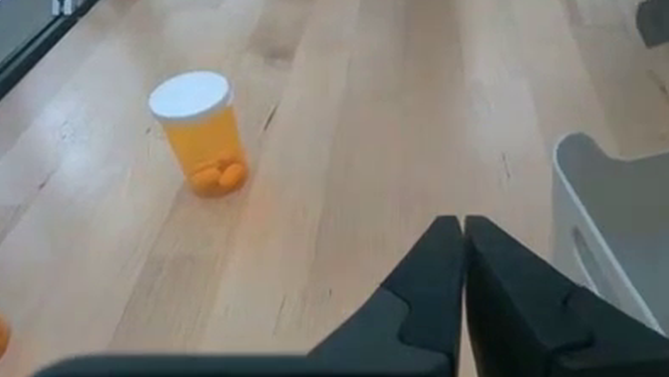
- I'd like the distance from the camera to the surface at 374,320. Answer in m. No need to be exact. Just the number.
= 0.07
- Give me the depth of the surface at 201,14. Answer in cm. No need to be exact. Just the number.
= 54
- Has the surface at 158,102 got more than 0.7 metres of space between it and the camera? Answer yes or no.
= no
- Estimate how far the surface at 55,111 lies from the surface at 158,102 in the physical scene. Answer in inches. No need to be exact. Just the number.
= 7
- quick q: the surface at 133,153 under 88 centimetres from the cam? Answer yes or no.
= yes
